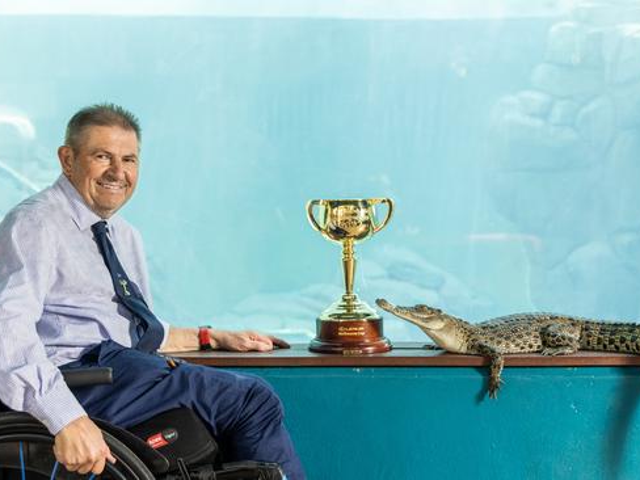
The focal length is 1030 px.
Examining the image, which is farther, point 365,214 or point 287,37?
point 287,37

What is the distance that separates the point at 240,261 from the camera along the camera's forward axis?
265 inches

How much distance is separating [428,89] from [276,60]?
38.6 inches

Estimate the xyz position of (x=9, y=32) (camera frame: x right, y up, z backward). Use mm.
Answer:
(-1903, 1276, -6300)

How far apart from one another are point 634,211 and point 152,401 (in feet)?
16.1

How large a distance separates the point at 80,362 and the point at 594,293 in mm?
4822

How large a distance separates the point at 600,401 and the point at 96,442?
57.7 inches

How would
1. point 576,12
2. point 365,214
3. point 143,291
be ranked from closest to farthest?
point 143,291
point 365,214
point 576,12

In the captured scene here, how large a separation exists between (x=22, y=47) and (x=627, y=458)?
4784 mm

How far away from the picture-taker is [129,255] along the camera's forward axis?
254cm

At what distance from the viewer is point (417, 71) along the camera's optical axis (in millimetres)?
6461

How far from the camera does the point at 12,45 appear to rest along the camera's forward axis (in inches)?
248

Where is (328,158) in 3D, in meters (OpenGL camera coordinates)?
(0.06, 0.53, -6.70)

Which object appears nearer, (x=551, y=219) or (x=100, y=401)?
(x=100, y=401)

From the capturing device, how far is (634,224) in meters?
6.39

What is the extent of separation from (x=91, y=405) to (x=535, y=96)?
195 inches

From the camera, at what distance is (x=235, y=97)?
6662 mm

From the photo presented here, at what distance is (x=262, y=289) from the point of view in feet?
22.1

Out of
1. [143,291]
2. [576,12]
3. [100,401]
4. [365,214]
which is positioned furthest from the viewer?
[576,12]

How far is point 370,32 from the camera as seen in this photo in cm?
638

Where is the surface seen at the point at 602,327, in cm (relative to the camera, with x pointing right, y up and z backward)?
(80, -25, -295)

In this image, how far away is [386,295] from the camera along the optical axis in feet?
21.6
